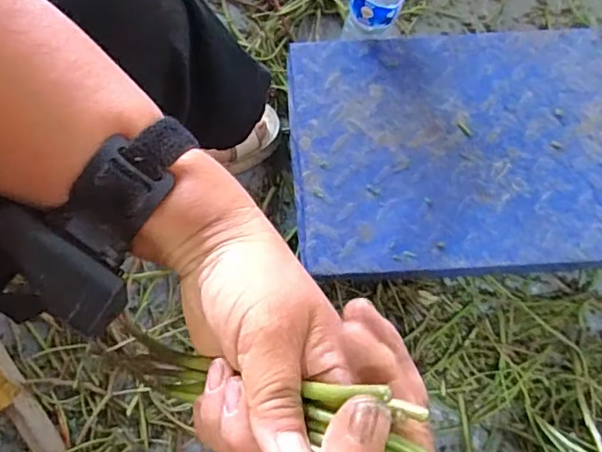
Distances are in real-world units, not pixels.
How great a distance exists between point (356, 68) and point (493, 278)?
0.329 meters

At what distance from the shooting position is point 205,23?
37.9 cm

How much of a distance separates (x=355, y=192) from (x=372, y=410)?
488 millimetres

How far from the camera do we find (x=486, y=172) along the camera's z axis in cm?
69.2

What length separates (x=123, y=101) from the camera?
0.244m

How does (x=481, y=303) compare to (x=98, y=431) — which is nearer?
(x=98, y=431)

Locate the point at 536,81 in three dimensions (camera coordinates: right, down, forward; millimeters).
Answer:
(296, -184, 729)

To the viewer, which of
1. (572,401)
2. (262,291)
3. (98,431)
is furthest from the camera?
(572,401)

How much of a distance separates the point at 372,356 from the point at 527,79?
0.624 meters

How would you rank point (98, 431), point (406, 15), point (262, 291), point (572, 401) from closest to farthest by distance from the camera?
1. point (262, 291)
2. point (98, 431)
3. point (572, 401)
4. point (406, 15)

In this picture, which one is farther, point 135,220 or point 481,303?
point 481,303

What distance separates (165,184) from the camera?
244 mm

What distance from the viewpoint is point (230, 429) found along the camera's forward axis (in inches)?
8.64

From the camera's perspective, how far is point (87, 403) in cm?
67.5

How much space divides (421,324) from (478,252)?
124mm

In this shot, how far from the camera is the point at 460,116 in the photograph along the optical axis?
27.70 inches

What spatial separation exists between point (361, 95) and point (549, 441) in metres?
0.474

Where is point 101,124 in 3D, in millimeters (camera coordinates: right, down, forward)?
(-89, -45, 238)

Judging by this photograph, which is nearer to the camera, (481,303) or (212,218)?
(212,218)

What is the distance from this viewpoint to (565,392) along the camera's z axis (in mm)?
752

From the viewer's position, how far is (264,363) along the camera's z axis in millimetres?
214

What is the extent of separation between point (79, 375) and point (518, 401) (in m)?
0.548

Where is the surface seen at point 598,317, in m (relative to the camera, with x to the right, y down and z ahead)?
(0.384, 0.118, 0.772)
